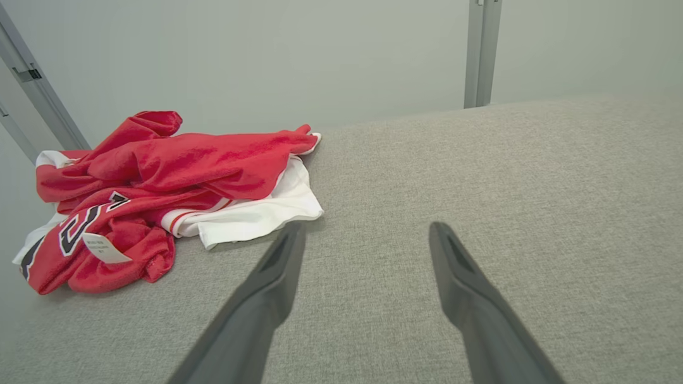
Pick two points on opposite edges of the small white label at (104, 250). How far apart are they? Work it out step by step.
Physical size ≈ 3.1 cm
Opposite edges: (84, 232), (119, 263)
Size in pixels = √((119 - 84)² + (263 - 232)²) = 47 px
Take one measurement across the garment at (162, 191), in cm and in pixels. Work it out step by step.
Physical size ≈ 28.6 cm
Opposite edges: (24, 245), (309, 134)
Size in pixels = √((309 - 24)² + (245 - 134)²) = 306 px
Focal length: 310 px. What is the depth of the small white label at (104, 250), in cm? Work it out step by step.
Depth = focal length × physical size / size in pixels = 310 × 3.1 / 47 = 20.4 cm
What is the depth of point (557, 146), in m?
0.300
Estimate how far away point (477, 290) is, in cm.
8.1
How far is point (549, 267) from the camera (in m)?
0.198
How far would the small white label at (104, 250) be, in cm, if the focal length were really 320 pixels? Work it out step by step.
Depth = focal length × physical size / size in pixels = 320 × 3.1 / 47 = 21.1 cm
